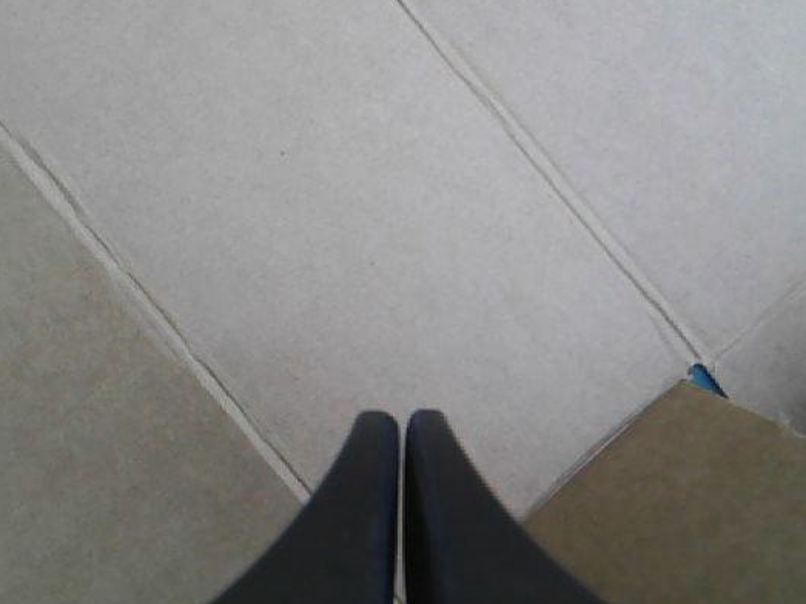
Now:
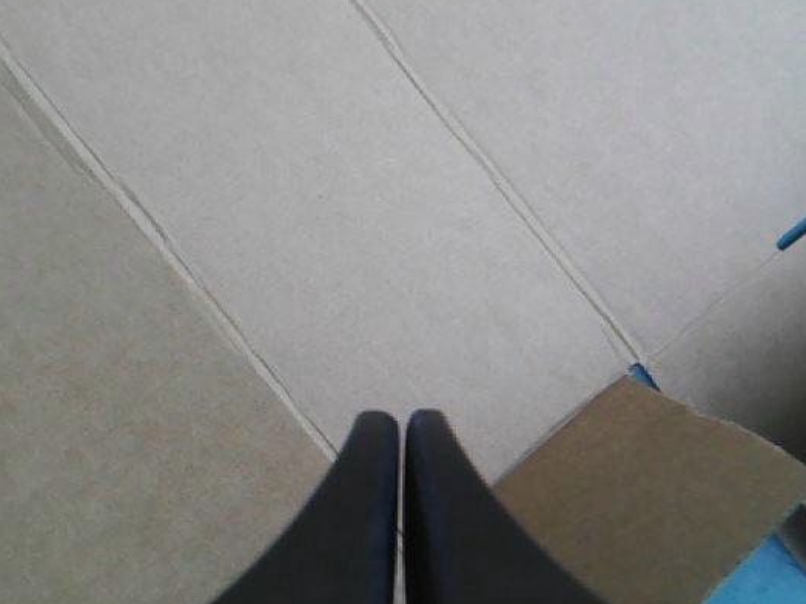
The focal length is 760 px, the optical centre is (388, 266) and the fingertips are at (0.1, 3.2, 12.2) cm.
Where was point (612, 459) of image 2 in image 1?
[677, 495]
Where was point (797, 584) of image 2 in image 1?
out of view
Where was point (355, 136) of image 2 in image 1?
[327, 74]
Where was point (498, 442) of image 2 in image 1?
[521, 470]
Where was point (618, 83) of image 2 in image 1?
[667, 3]
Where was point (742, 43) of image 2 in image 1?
out of view
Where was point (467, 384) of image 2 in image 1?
[478, 395]
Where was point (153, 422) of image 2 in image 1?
[67, 453]
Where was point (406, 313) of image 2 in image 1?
[396, 303]
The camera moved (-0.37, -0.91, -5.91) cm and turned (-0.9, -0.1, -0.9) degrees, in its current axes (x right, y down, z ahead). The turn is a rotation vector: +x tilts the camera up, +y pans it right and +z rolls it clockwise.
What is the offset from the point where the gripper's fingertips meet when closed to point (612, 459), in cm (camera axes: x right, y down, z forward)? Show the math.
Same point in image 1: (677, 495)
Lens distortion: small
With the camera's turn undone = (677, 495) rotated by (0.9, 0.1, 0.9) degrees = (674, 487)
Shift in x = 674 - 612 = 62 px
Pixels from centre = 674 - 388 = 286 px
Depth = (focal length · move right - pixels from centre · move ahead) / shift = (760 · (-0.37) - 286 · (-5.91)) / 62 = (-281.2 - (-1690.26)) / 62 = 1409.06 / 62 = 22.7 cm
Right of the camera = (x - centre x) · depth / focal length = (612 - 388) · 22.7 / 760 = 6.7 cm
Down from the camera = (y - centre y) · depth / focal length = (459 - 266) · 22.7 / 760 = 5.8 cm
Offset = (right, down, depth) - fingertips = (6.7, 5.8, 22.7) - (0.1, 3.2, 12.2) = (6.6, 2.6, 10.5) cm
If I closed now, would that point be between the fingertips? no
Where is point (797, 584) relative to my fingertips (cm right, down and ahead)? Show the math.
Same point in image 1: out of view, so can't triangulate
Depth by eye ≈ 26.1 cm
Right of the camera ≈ 13.9 cm
Down from the camera ≈ 10.8 cm
Offset = (right, down, depth) - fingertips = (13.9, 10.8, 26.1) - (0.1, 3.2, 12.2) = (13.8, 7.6, 13.9) cm
If I closed now, would that point be between the fingertips? no
